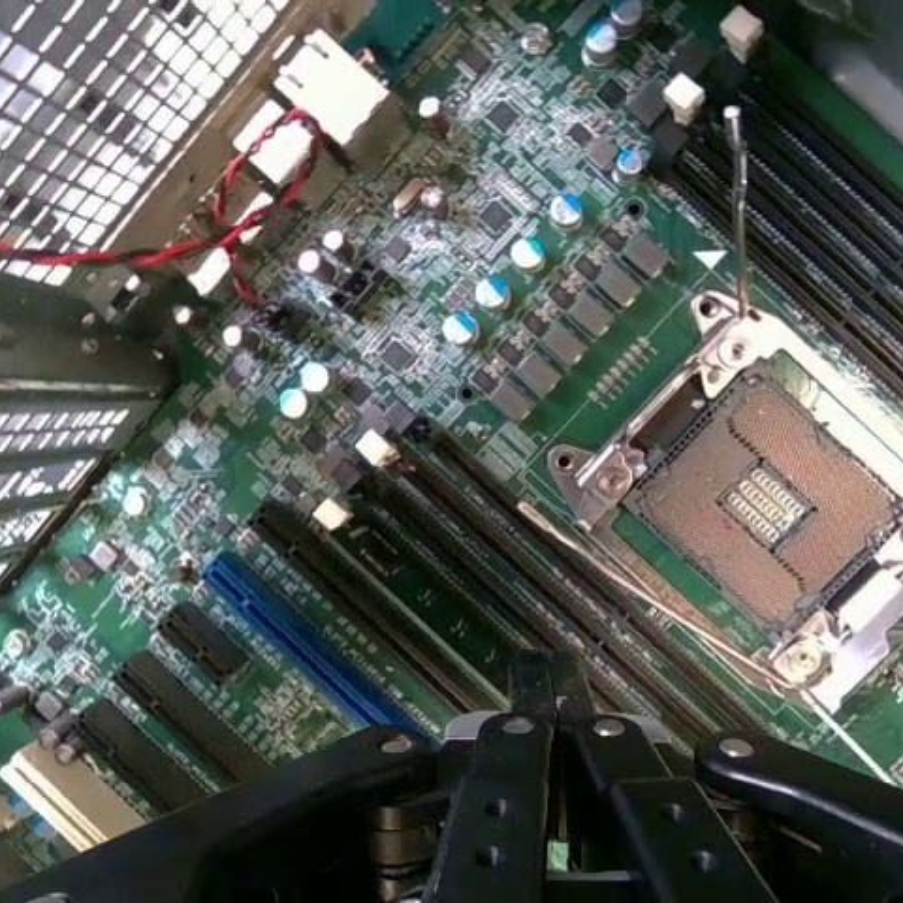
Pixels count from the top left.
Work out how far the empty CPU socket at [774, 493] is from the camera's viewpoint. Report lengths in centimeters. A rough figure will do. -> 20 cm
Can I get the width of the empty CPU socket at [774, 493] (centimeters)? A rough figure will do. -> 6 cm
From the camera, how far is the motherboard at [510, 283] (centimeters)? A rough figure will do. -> 20 cm
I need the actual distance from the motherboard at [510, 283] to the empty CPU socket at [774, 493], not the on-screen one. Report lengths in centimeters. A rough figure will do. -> 9 cm
